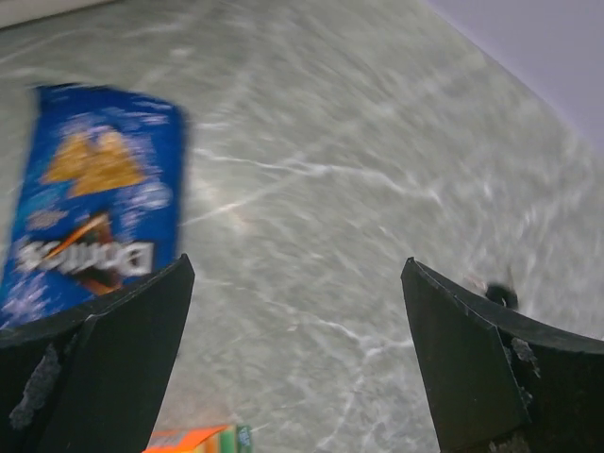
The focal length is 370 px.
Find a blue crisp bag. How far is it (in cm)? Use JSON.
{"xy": [95, 226], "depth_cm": 38.0}
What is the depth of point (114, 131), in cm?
40.0
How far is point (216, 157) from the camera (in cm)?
44.2
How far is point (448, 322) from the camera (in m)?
0.10
